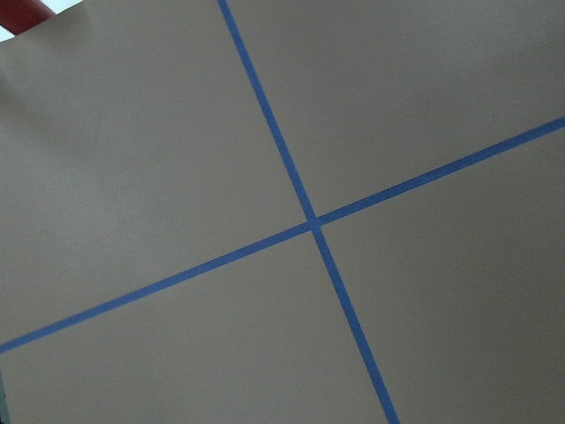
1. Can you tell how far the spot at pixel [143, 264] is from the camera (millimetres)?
443 millimetres
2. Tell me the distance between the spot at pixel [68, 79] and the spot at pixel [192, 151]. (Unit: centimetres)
19.9 centimetres
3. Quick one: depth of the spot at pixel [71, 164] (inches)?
19.1 inches
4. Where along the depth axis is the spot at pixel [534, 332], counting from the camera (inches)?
14.0 inches
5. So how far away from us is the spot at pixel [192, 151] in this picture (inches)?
18.0 inches
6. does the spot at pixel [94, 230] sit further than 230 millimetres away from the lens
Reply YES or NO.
YES
